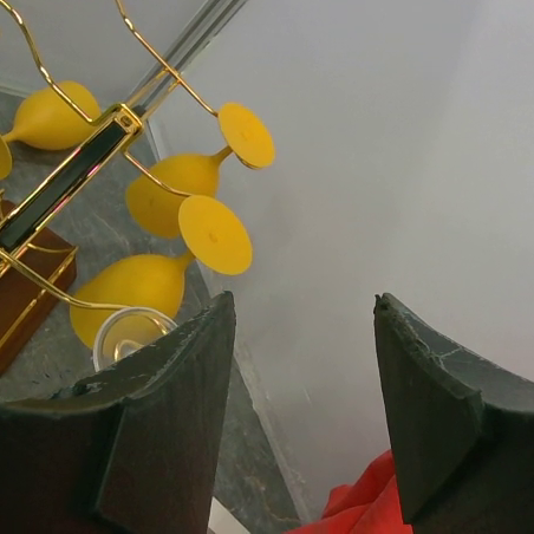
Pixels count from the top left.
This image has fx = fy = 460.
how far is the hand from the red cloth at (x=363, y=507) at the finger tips 0.294 m
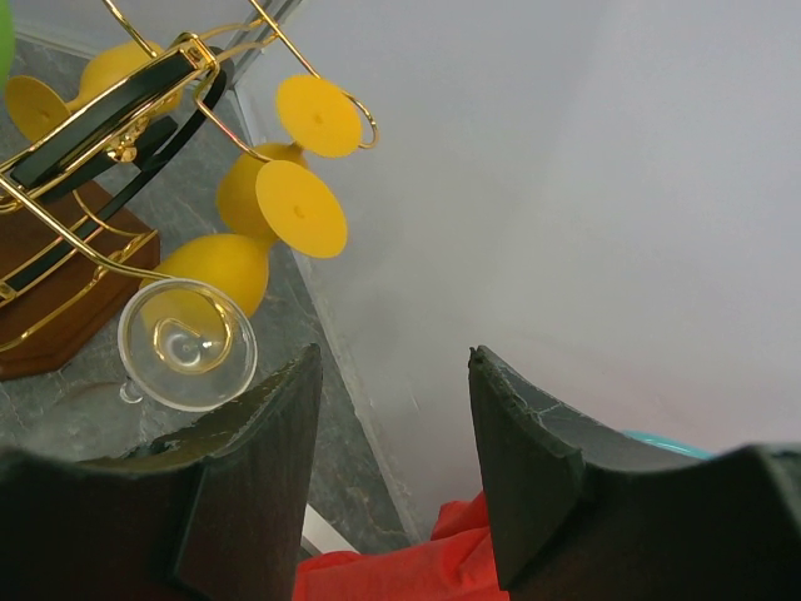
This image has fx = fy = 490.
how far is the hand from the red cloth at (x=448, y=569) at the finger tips 0.244 m
